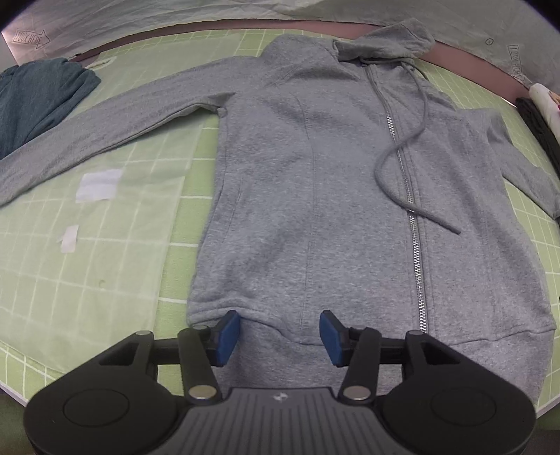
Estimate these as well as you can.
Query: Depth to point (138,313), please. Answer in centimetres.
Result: 18.1
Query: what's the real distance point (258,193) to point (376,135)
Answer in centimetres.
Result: 15.8
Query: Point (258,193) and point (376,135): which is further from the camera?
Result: point (376,135)
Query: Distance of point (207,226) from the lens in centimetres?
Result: 20.1
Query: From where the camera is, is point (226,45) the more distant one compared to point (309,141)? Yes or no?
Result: yes
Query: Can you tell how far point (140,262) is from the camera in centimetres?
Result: 19.7
